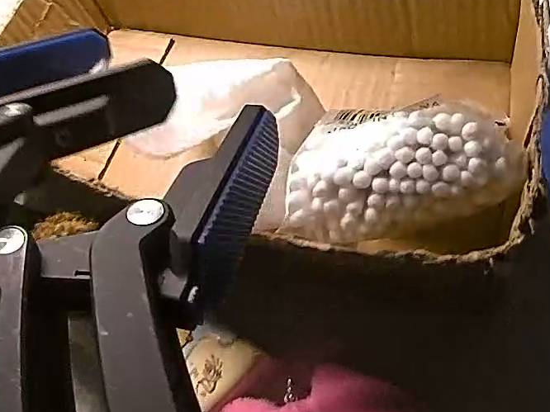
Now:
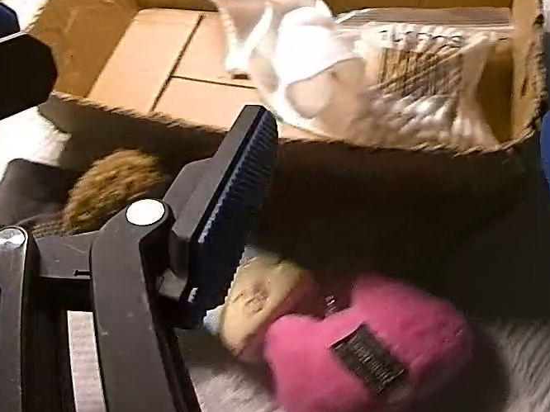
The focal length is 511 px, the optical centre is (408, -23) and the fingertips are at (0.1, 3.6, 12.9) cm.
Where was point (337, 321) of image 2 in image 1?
out of view
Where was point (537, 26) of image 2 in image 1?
[539, 89]
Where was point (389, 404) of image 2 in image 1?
out of view
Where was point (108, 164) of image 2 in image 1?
[55, 220]
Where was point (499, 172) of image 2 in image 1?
[481, 275]
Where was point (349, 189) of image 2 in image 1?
[315, 268]
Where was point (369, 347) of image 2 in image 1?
out of view
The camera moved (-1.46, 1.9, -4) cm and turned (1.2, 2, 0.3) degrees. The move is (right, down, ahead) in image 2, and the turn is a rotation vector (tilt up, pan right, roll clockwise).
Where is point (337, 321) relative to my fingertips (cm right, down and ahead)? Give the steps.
Same point in image 1: out of view, so can't triangulate
Depth ~ 15.0 cm
Right of the camera ~ -2.5 cm
Down from the camera ~ 12.2 cm
From the fingertips = (right, down, depth) - fingertips = (-2.5, 12.2, 15.0) - (0.1, 3.6, 12.9) = (-2.6, 8.6, 2.1) cm
Between the fingers? no
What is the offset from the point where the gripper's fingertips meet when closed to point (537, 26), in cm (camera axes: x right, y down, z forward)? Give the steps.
Same point in image 1: (539, 89)
Lens distortion: small
Corrected for the turn = (539, 89) rotated by (-1.2, -2, -0.3) degrees = (521, 99)
Parallax in y = 99 - 26 = 73 px
Pixels from centre = 99 - (-23) = 122 px
Depth = (focal length * move down - pixels from centre * move ahead) / parallax = (511 * 1.9 - 122 * (-4)) / 73 = (970.9 - (-488)) / 73 = 1458.9 / 73 = 20.0 cm
Right of the camera ~ 5.2 cm
Down from the camera ~ 2.0 cm
From the fingertips = (right, down, depth) - fingertips = (5.2, 2.0, 20.0) - (0.1, 3.6, 12.9) = (5.1, -1.6, 7.1) cm
Between the fingers? no
